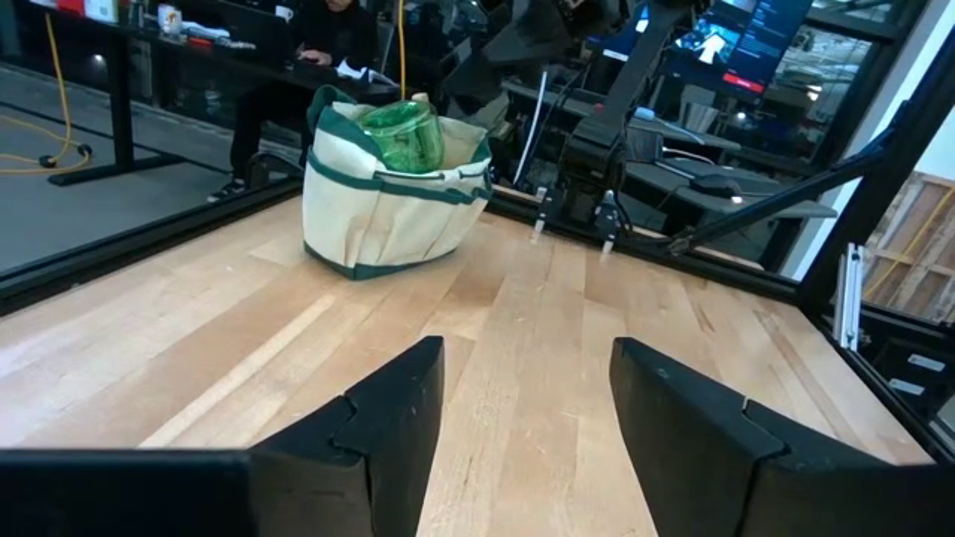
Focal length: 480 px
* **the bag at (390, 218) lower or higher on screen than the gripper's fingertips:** higher
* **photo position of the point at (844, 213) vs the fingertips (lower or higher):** higher
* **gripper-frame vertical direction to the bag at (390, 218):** down
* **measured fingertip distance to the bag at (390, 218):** 14.1 in
